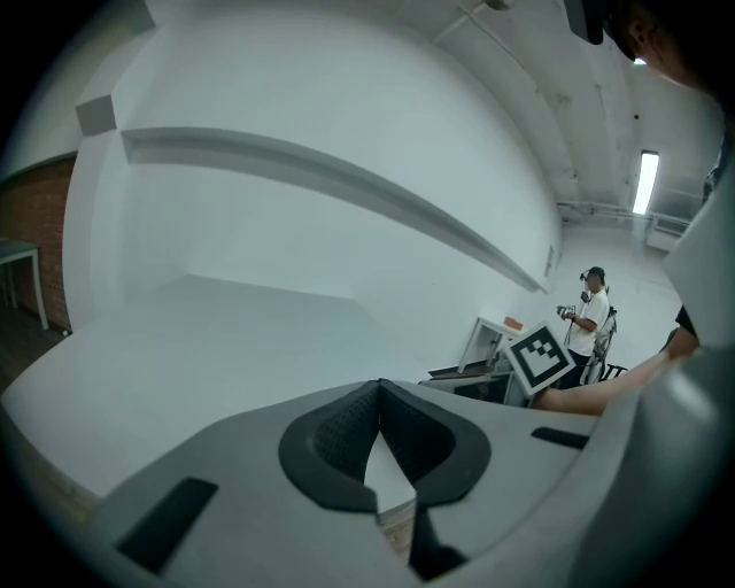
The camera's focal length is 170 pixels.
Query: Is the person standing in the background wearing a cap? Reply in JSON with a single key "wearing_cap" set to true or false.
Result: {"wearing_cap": true}
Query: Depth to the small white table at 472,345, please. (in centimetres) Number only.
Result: 193.4
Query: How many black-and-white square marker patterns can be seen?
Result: Just one
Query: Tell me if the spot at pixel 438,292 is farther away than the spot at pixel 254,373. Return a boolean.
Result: true
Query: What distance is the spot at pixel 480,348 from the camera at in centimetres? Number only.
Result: 215.8
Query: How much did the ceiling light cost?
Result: I can't tell the light's price from the photo.
